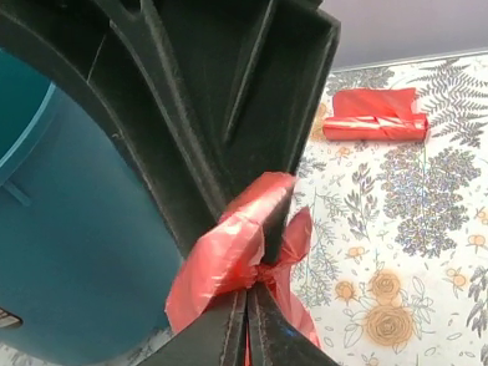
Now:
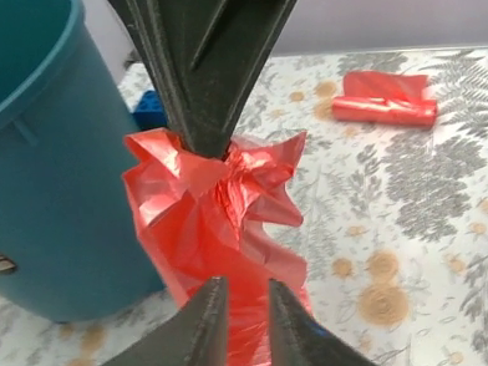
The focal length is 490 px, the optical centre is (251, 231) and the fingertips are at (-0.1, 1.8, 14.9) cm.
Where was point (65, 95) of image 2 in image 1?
[53, 154]
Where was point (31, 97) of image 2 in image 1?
[19, 160]
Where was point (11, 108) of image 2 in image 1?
[1, 174]
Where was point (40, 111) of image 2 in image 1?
[30, 173]
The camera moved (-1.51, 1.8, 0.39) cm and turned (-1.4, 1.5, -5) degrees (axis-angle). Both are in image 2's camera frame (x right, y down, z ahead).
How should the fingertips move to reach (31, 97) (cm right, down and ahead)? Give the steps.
Match in image 1: (19, 160)
Lens distortion: small
Without the rotation = (19, 160) rotated by (1.4, -1.5, 5) degrees = (10, 126)
Parallax in y = 126 − 97 = 29 px
Pixels from centre = 126 − 231 = -105 px
Depth = (focal length × move down − pixels from centre × move ahead) / parallax = (490 × 1.8 − (-105) × 0.39) / 29 = (882 − (-40.95)) / 29 = 922.95 / 29 = 31.8 cm
Right of the camera = (x − centre x) × depth / focal length = (31 − 251) × 31.8 / 490 = -14.3 cm
Down from the camera = (y − centre y) × depth / focal length = (97 − 231) × 31.8 / 490 = -8.7 cm
From the fingertips = (right, down, depth) − fingertips = (-14.3, -8.7, 31.8) − (-0.1, 1.8, 14.9) = (-14.2, -10.5, 16.9) cm
Between the fingers? no
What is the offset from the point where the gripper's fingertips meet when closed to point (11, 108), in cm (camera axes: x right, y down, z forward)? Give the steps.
Match in image 1: (1, 174)
Lens distortion: small
Without the rotation = (1, 174) rotated by (1.4, -1.5, 5) degrees = (-10, 138)
Parallax in y = 138 − 108 = 30 px
Pixels from centre = 138 − 231 = -93 px
Depth = (focal length × move down − pixels from centre × move ahead) / parallax = (490 × 1.8 − (-93) × 0.39) / 30 = (882 − (-36.27)) / 30 = 918.27 / 30 = 30.6 cm
Right of the camera = (x − centre x) × depth / focal length = (11 − 251) × 30.6 / 490 = -15.0 cm
Down from the camera = (y − centre y) × depth / focal length = (108 − 231) × 30.6 / 490 = -7.7 cm
From the fingertips = (right, down, depth) − fingertips = (-15.0, -7.7, 30.6) − (-0.1, 1.8, 14.9) = (-14.9, -9.5, 15.7) cm
Between the fingers? no
